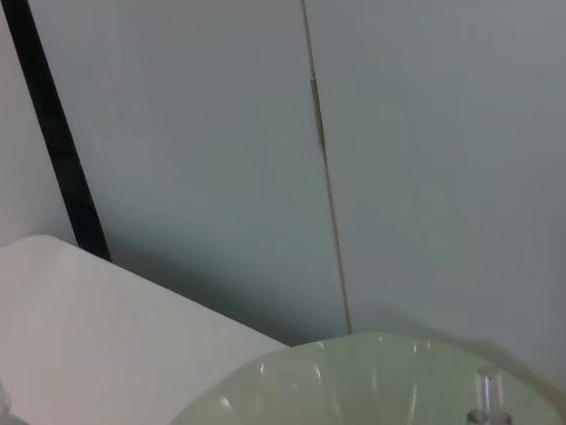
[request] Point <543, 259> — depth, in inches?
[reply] Roughly 13.9 in from the viewpoint.
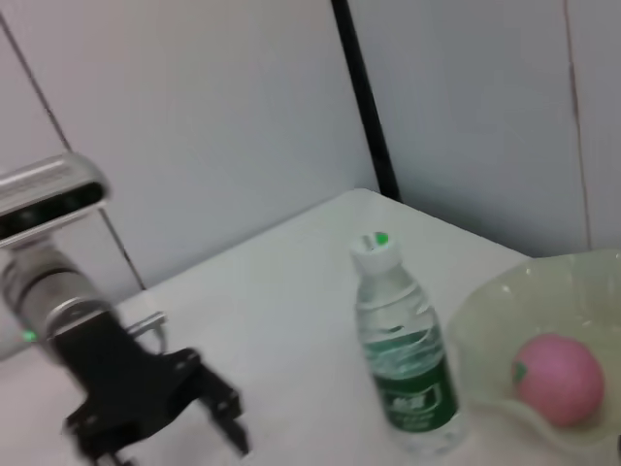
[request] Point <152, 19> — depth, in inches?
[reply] Roughly 28.1 in from the viewpoint.
